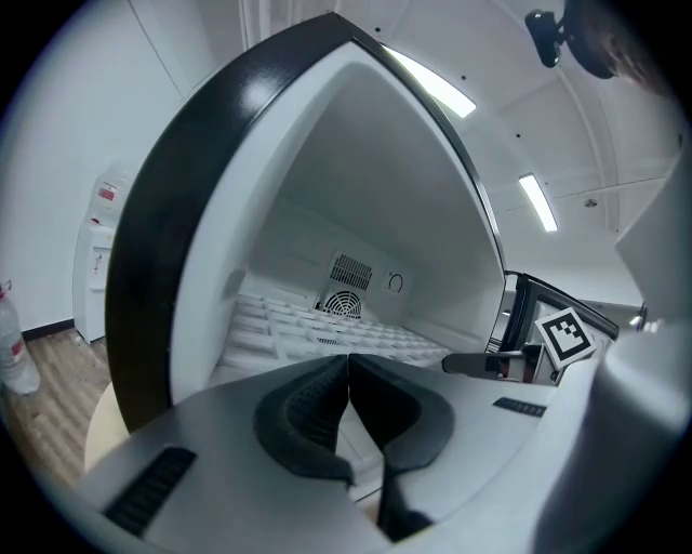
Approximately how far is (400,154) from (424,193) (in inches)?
1.67

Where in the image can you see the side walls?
[256, 229]

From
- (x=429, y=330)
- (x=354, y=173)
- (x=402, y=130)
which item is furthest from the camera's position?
(x=429, y=330)

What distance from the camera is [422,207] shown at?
140mm

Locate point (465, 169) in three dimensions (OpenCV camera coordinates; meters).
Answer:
(0.084, -0.075, 0.087)

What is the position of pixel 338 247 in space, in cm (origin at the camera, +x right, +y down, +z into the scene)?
(-1.3, -4.9, 27.8)

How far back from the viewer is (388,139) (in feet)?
0.269

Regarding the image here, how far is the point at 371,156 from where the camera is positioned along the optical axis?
102mm

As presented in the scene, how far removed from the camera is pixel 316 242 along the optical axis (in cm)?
25.5

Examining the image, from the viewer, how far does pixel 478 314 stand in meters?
0.254

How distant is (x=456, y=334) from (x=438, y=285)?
11.5cm

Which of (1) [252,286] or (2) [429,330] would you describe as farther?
(2) [429,330]

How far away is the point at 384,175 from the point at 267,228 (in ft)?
0.560

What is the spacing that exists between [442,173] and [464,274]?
0.807ft

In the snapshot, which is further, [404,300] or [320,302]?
[404,300]

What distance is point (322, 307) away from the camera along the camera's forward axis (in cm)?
27.9

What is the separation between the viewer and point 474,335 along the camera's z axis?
0.249 m

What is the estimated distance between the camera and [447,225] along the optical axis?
0.151m
